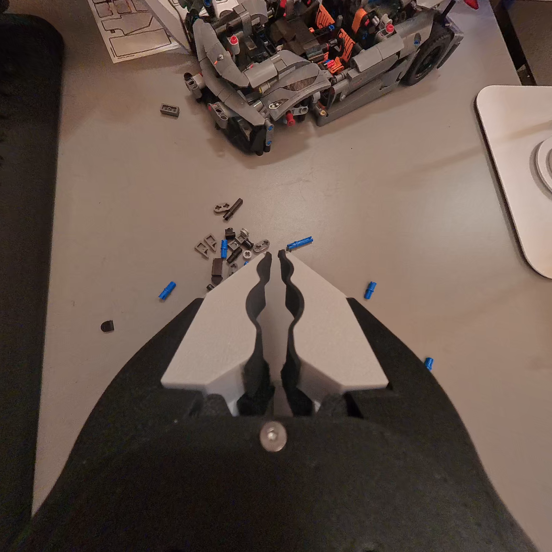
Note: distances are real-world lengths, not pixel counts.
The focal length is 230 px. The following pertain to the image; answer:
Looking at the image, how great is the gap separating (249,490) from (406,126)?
31.9 cm

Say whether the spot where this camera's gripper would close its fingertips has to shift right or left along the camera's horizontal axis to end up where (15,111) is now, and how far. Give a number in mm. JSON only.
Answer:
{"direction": "left", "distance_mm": 213}

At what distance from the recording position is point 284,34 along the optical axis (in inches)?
7.89

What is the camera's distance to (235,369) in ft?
0.220

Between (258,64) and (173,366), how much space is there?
22.6cm

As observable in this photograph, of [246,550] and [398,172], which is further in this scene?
[398,172]

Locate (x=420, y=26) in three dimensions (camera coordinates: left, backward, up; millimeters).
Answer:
(-128, -205, 222)

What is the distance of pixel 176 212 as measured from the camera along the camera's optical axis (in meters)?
0.205

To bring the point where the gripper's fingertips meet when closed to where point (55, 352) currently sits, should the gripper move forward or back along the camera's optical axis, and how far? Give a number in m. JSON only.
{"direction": "forward", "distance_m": 0.021}

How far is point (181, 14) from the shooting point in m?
0.208

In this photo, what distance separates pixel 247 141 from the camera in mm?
210

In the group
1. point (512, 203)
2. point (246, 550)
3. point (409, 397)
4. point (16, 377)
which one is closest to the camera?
point (246, 550)

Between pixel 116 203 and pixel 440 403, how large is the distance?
0.816 ft

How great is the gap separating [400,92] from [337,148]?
0.108 meters

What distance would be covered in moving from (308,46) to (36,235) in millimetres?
273

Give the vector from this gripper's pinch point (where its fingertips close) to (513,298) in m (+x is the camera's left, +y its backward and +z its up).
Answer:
(-0.221, -0.064, -0.036)

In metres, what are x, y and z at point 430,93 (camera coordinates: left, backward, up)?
(-0.173, -0.260, 0.205)

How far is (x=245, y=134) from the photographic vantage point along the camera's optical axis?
0.206 metres

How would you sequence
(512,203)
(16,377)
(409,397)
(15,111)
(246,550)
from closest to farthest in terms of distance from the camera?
1. (246,550)
2. (409,397)
3. (16,377)
4. (15,111)
5. (512,203)

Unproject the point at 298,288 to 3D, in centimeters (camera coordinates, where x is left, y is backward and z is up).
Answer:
(-1.0, -10.0, -0.5)

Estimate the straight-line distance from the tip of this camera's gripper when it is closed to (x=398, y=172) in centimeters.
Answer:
17.3

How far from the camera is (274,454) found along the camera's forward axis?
47 millimetres

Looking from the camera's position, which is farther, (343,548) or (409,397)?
(409,397)

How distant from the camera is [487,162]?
24.7 centimetres

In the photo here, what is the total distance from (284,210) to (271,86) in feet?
0.321

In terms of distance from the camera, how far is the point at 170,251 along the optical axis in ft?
0.647
